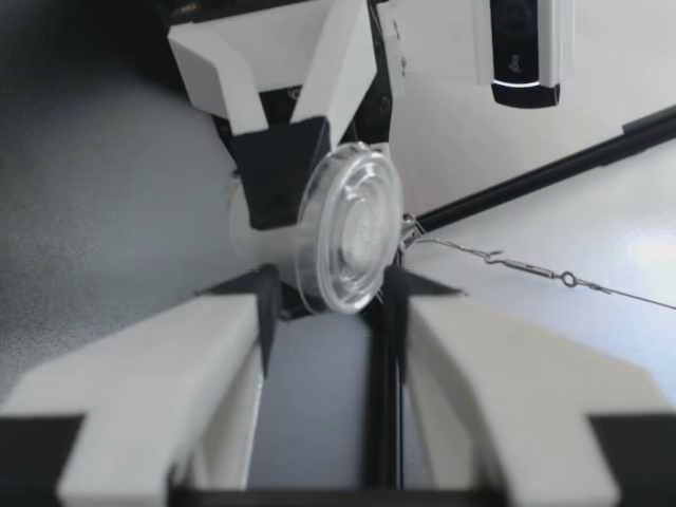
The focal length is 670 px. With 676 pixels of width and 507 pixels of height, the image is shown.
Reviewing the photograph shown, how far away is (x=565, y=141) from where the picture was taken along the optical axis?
70.6 cm

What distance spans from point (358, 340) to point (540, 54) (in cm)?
45.0

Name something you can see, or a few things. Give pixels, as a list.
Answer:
- lid [355,226]

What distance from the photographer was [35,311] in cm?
32.4

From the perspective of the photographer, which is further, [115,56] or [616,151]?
[616,151]

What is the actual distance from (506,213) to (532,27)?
1.609ft

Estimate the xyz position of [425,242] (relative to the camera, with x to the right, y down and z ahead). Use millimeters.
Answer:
(100, -23, 749)

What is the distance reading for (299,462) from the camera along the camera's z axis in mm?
487

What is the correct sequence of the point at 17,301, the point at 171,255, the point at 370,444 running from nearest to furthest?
the point at 17,301 → the point at 171,255 → the point at 370,444

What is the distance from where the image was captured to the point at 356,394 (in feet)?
2.007

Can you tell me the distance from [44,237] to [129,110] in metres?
0.139

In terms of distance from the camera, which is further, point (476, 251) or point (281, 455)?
point (476, 251)

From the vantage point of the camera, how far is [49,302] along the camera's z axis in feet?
1.093

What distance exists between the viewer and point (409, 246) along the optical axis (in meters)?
0.754

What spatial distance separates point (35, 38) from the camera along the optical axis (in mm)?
393

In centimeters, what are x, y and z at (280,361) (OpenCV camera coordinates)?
(-4.1, 7.5, 51.3)

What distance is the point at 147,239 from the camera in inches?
16.50

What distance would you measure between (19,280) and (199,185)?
0.633 ft
